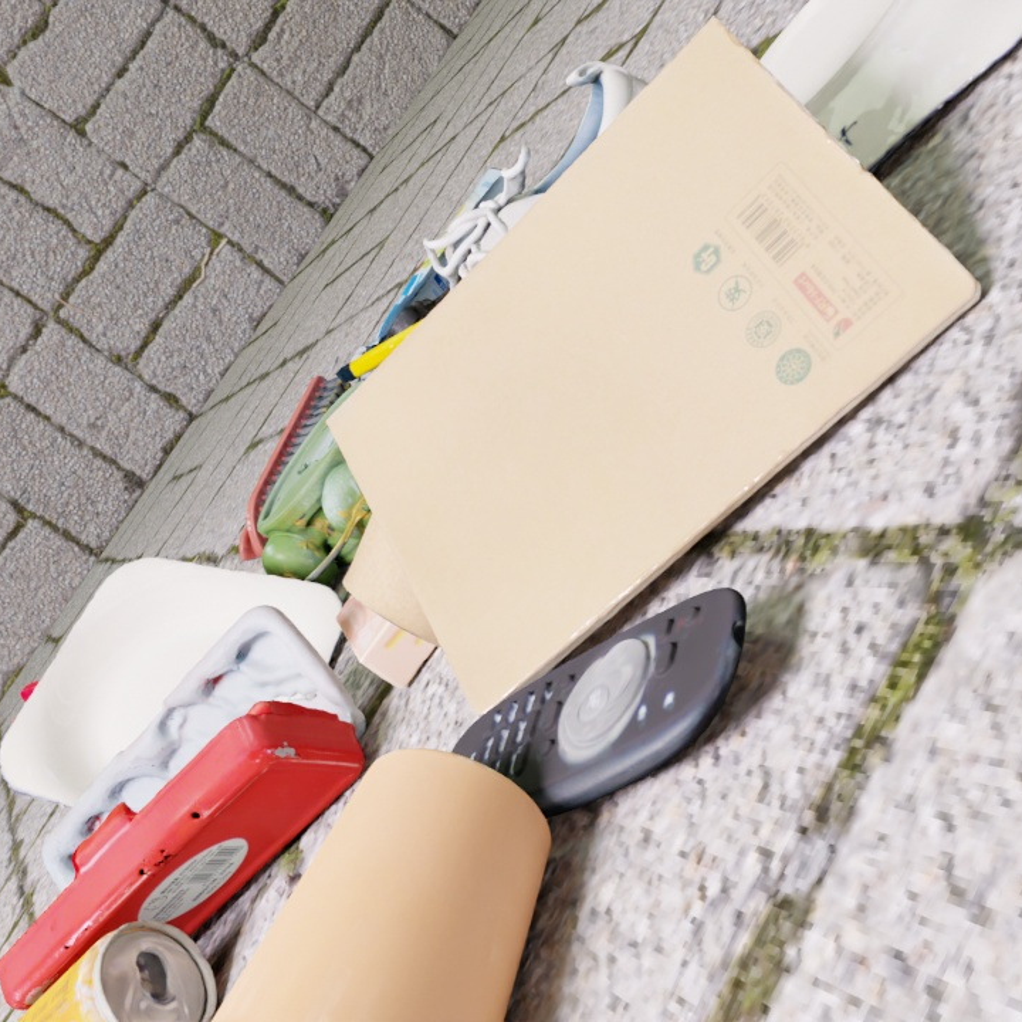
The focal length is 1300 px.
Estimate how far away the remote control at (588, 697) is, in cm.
38.4
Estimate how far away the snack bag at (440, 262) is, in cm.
97.2
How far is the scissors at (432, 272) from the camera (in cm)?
89.1
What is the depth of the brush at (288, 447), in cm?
93.4
